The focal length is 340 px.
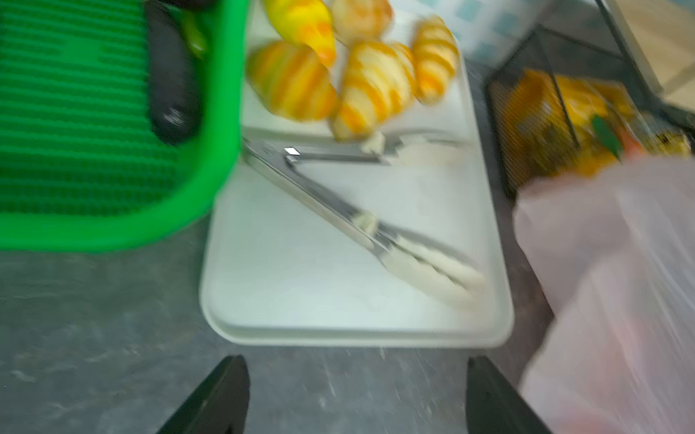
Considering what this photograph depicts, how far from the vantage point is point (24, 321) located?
21.9 centimetres

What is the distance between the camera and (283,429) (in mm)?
242

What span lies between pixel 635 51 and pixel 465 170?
17.0cm

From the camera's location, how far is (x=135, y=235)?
0.168 m

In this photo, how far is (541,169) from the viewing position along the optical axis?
1.202ft

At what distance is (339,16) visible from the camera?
1.172 feet

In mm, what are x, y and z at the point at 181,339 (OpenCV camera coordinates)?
(-112, 77, 240)

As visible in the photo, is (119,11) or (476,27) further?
(476,27)

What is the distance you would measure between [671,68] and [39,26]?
0.524m

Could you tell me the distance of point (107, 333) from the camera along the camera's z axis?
0.752 feet

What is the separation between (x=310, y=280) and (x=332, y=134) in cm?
13.5

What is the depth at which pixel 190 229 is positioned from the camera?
264mm

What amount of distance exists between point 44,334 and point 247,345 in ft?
0.399

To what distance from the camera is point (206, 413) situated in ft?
0.248

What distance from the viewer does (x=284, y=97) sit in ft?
0.973

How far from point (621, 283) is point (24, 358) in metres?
0.343

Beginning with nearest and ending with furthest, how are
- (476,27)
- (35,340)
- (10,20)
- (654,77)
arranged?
(35,340) < (654,77) < (10,20) < (476,27)

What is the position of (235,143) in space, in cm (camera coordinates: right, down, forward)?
(-6.5, -4.1, 19.7)

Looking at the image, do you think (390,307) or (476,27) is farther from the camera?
(476,27)

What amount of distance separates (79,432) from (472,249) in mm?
319

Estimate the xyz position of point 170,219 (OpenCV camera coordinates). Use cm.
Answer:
(-9.0, 0.0, 17.4)

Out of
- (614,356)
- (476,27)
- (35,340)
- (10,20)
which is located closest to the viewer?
(614,356)
